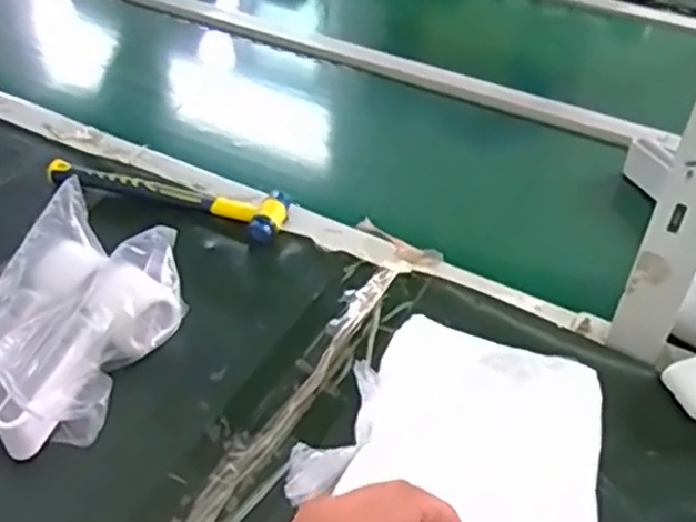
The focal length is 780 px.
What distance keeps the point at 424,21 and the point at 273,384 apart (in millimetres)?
1450

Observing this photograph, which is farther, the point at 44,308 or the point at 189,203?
the point at 189,203

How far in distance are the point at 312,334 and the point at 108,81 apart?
1.535m

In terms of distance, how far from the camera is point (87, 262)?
2.037ft

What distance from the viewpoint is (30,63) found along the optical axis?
199.7 cm

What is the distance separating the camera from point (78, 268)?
61.8 centimetres

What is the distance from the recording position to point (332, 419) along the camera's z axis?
0.567 metres

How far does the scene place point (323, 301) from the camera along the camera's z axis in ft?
2.188

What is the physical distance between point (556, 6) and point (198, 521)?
1.064 metres

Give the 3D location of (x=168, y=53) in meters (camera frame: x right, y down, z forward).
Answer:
(-0.449, -0.517, 1.935)

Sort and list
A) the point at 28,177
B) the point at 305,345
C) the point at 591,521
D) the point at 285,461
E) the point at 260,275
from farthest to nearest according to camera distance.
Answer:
1. the point at 28,177
2. the point at 260,275
3. the point at 305,345
4. the point at 285,461
5. the point at 591,521

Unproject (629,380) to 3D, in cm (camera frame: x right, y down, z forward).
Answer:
(21.3, 9.0, 60.4)

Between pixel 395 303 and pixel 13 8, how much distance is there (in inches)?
62.29

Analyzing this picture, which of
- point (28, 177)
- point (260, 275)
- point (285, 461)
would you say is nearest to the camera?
point (285, 461)

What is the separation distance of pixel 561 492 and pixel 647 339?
0.549 ft

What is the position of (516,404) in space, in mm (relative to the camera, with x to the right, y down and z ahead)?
(113, 96, 531)

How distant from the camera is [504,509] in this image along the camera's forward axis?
0.488 meters

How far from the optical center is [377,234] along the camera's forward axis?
0.752 metres

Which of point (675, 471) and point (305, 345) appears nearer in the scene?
point (675, 471)

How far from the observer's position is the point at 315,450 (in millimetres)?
531

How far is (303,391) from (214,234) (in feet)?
0.673

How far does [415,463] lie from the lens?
499 millimetres

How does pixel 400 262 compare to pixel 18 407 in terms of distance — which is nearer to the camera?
pixel 18 407
